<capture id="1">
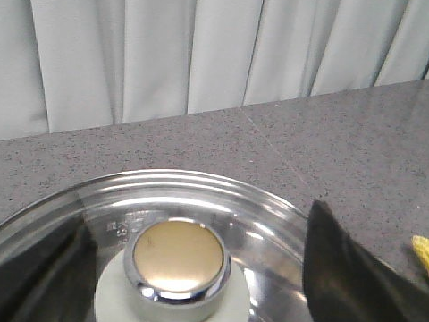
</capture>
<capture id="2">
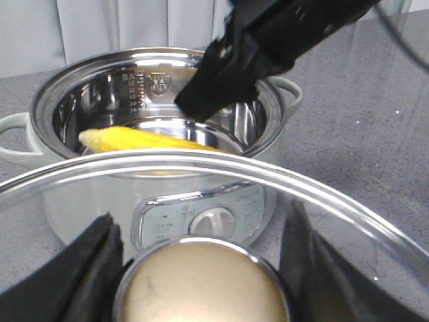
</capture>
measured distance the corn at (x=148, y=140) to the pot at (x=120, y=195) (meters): 0.07
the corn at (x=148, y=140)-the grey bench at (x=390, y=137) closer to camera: corn
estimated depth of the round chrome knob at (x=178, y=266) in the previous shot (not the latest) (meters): 0.18
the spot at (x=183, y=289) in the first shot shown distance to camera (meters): 0.17
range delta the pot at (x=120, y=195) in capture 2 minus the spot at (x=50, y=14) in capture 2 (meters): -0.35
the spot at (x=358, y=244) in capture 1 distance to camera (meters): 0.09
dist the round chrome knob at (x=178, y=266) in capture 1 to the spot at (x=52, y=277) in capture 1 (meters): 0.10
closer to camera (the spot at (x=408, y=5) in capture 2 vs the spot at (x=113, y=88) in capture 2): spot at (x=113, y=88) in capture 2
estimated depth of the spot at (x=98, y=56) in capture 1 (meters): 0.52
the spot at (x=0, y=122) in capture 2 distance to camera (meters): 0.39
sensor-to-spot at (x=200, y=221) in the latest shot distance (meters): 0.34
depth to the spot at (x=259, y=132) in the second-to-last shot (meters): 0.62
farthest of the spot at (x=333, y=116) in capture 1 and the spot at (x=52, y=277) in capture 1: spot at (x=333, y=116) in capture 1
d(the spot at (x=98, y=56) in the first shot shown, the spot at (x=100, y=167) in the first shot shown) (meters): 0.13
